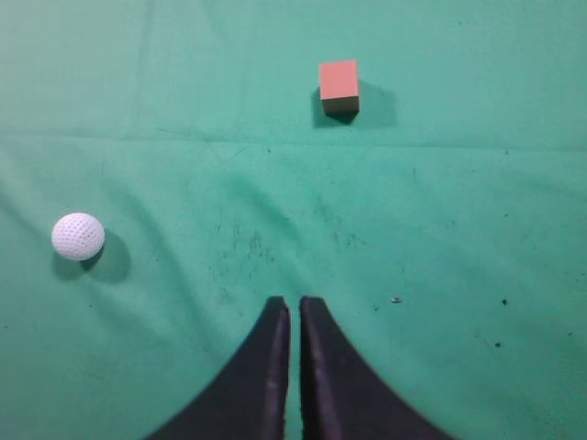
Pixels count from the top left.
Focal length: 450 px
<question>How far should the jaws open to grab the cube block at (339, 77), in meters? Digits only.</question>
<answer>0.031</answer>
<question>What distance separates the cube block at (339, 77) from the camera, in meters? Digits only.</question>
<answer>0.375</answer>
